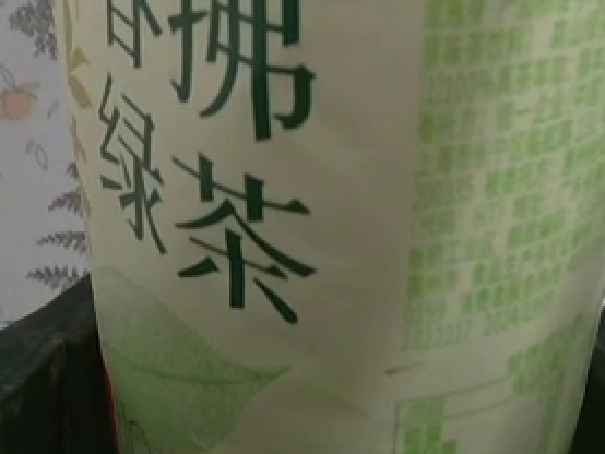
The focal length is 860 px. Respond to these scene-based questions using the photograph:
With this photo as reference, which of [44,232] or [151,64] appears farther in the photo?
[44,232]

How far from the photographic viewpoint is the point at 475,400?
0.259 ft

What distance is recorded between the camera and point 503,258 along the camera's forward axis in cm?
7.2

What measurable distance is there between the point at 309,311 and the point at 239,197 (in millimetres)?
12

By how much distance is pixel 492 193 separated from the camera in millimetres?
69

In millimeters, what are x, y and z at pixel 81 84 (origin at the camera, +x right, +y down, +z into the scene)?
(-20, -13, 78)

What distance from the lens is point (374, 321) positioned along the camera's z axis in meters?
0.073

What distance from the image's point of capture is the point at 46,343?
0.101 metres

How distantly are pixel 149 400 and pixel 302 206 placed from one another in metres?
0.032

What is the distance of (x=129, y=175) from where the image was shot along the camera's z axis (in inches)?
2.99

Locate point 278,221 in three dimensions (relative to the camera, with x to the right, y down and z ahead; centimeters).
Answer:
(-0.2, -0.1, 7.0)

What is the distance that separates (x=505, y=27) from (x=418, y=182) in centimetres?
1.4

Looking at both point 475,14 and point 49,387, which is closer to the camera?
point 475,14

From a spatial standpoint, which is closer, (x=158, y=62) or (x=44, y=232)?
(x=158, y=62)

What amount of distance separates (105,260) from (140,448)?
0.022m

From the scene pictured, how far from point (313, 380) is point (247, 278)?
1.1 centimetres

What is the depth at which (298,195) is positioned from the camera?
0.224 feet

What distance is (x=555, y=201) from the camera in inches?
2.83

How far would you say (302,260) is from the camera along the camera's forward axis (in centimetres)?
7.1

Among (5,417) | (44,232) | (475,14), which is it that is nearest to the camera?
(475,14)

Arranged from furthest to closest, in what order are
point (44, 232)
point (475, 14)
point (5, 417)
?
point (44, 232), point (5, 417), point (475, 14)

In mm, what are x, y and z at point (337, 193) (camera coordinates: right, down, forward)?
(3, -3, 68)
